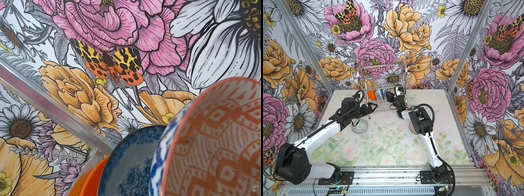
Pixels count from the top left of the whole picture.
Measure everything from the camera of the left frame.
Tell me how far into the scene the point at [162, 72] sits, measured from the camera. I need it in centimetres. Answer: approx. 31.5 cm
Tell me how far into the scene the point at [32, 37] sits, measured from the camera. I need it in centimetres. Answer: approx. 46.7 cm
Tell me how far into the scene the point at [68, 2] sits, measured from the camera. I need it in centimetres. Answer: approx. 32.7 cm
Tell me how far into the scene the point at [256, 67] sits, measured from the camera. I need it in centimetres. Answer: approx. 21.2 cm
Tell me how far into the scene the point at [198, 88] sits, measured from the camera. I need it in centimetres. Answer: approx. 29.1 cm
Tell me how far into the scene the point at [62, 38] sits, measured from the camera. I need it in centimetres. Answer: approx. 40.5 cm
